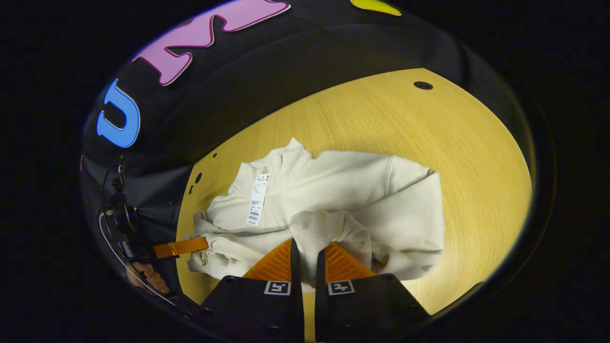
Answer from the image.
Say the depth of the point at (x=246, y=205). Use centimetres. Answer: Around 30.3 cm.
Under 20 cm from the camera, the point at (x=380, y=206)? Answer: Yes.
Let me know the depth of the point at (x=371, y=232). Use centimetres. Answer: Depth: 15.6 cm.
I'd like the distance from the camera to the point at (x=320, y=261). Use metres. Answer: I'd estimate 0.097 m.
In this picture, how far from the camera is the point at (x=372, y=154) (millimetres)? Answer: The point at (x=372, y=154) sits about 220 mm away.
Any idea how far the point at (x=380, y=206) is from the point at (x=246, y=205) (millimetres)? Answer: Roughly 259 mm in a straight line.
